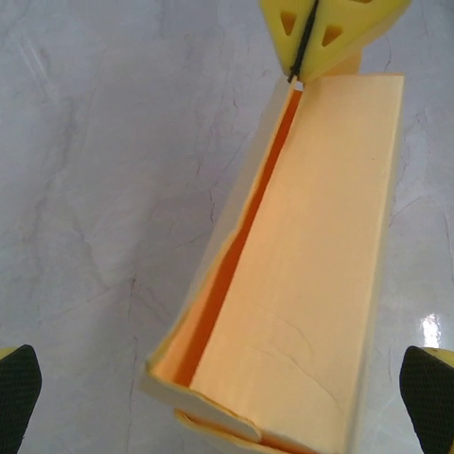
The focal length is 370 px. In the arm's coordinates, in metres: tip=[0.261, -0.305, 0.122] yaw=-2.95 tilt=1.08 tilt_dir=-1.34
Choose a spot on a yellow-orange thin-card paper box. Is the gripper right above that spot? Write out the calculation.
Yellow-orange thin-card paper box: at (258, 366)
Where the gripper would land: (220, 372)
Error right in the image ~ 0.009 m
Error up in the image ~ 0.001 m
Image right, in the arm's axes = (cos(yaw), sin(yaw)) = (cos(-2.95), sin(-2.95)) = (-0.982, -0.190)
Image up, in the arm's axes = (-sin(yaw), cos(yaw)) = (0.190, -0.982)
Move = error right * image right + error up * image up = 0.009 * (-0.982, -0.190) + 0.001 * (0.190, -0.982) = (-0.009, -0.003) m
Target = tip + move = (0.261, -0.305) + (-0.009, -0.003) = (0.252, -0.308) m
Length of the move = sqrt((-0.009)**2 + (-0.003)**2) = 0.009 m
Lined up (within 0.02 m)? 0.009 < 0.02, so yes
